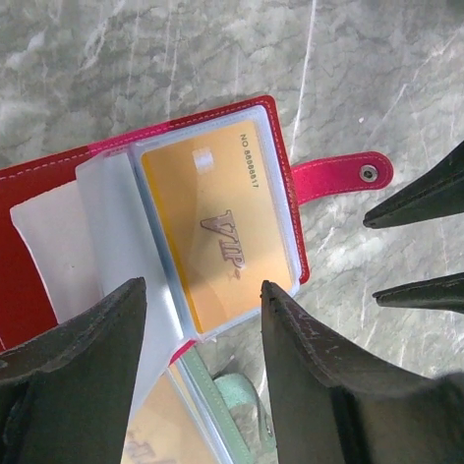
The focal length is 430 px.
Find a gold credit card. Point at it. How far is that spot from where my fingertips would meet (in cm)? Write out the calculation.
Where the fingertips would meet: pixel (202, 288), depth: about 14.9 cm
Gold credit card: pixel (204, 171), depth: about 18.2 cm
Ahead = object depth - fingertip depth = 18.2 - 14.9 = 3.3 cm
Right of the fingertips: about 0.0 cm
Down from the fingertips: about -4.6 cm
Straight-line distance = sqrt(ahead^2 + right^2 + down^2) = sqrt(3.3^2 + 0.0^2 + (-4.6)^2) = 5.7 cm
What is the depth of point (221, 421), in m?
0.224
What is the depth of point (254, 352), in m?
0.236
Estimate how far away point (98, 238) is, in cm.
14.9
